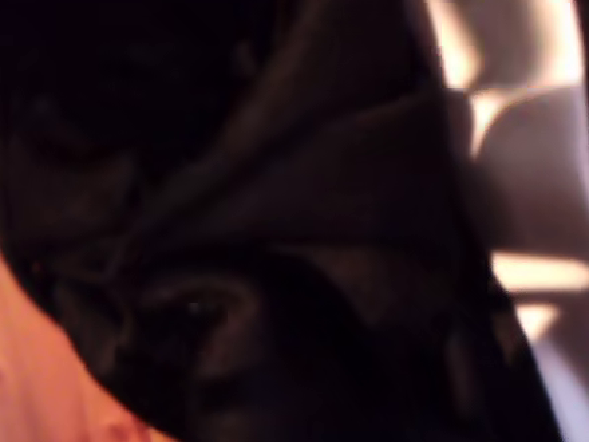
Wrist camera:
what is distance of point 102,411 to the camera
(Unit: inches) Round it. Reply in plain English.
Point 102,411 sits 11 in from the camera.

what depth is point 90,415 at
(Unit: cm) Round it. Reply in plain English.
Point 90,415 appears at a camera distance of 28 cm.

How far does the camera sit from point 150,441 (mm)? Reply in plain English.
The depth of point 150,441 is 250 mm.

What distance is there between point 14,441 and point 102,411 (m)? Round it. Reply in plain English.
Measured point to point, point 14,441 and point 102,411 are 0.12 m apart.

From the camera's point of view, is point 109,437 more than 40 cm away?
No

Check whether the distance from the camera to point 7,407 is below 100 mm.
No

